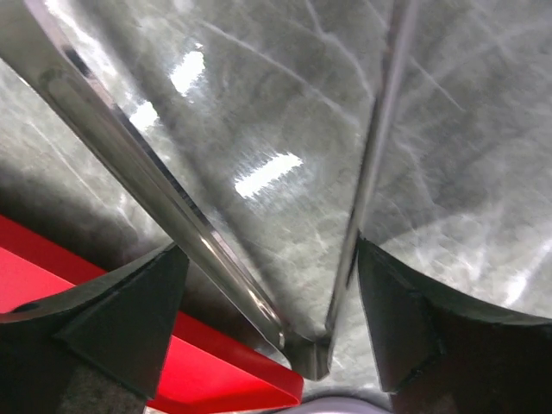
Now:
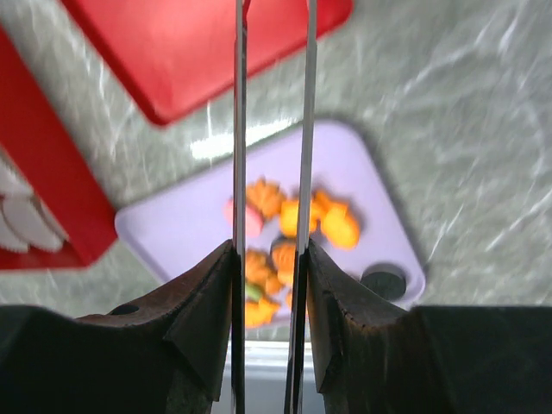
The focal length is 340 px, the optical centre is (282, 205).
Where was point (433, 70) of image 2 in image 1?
hidden
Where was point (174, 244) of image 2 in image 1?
out of view
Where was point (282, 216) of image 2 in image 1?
out of view
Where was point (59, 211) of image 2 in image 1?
out of view
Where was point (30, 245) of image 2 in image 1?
out of view
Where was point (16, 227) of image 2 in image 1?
out of view
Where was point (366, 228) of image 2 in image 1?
out of view
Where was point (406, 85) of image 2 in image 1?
hidden
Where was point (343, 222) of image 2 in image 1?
out of view
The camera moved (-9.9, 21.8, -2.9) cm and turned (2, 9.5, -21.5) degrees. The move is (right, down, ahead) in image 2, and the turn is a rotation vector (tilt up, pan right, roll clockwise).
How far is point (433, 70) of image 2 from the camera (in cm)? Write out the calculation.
In image 1: hidden, so can't triangulate
Depth ≈ 24.1 cm
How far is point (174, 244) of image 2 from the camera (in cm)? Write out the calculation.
In image 1: out of view, so can't triangulate
Depth ≈ 40.7 cm
